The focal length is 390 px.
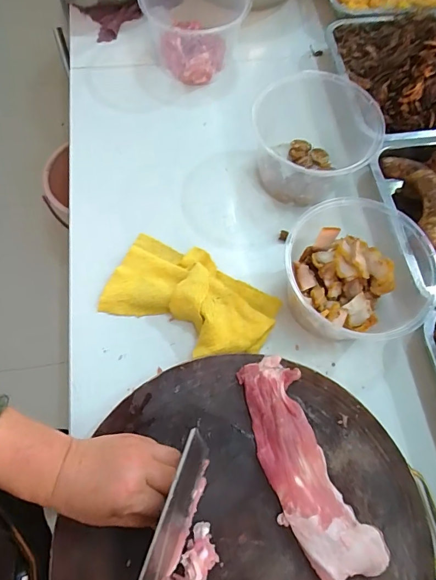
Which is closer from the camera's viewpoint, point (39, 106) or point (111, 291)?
point (111, 291)

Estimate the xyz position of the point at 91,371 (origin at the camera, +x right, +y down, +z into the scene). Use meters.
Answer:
(-0.154, 0.100, 0.478)

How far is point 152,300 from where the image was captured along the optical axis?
49.7cm

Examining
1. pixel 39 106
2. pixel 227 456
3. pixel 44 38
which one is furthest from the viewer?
pixel 39 106

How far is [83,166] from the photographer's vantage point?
63.7 cm

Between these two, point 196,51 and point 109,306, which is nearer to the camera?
point 109,306

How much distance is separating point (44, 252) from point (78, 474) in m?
1.308

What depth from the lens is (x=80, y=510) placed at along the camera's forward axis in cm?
34.0

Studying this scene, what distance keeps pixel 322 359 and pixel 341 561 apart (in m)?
0.209

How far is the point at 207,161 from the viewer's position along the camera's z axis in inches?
23.60

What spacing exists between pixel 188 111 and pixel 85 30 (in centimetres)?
28.4

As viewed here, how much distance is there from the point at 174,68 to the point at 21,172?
1.062 metres

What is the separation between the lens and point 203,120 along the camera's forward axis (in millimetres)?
635

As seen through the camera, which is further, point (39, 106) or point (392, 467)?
point (39, 106)

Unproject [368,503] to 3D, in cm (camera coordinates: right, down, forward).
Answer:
(15.5, 21.9, 40.2)

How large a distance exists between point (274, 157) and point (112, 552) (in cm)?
53.2

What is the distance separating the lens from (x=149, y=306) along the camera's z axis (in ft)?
1.644

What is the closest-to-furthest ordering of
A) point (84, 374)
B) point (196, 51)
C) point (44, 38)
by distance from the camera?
1. point (84, 374)
2. point (196, 51)
3. point (44, 38)

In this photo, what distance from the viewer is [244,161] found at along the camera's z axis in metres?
0.600

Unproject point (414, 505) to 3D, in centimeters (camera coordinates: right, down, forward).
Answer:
(20.2, 22.1, 40.2)

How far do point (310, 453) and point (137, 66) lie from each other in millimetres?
666

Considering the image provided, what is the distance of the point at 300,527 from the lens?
380mm

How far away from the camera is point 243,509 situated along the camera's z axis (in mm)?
400
